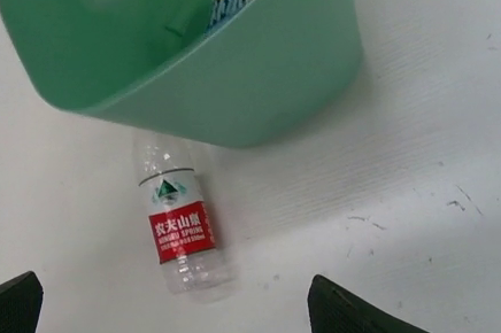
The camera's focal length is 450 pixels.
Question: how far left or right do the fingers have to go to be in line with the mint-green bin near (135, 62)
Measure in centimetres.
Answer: 4.7 cm to the left

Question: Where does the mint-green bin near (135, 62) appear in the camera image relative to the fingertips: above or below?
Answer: above

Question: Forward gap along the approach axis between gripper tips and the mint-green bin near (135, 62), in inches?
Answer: 11.4 in

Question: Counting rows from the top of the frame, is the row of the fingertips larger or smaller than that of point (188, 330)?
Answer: smaller

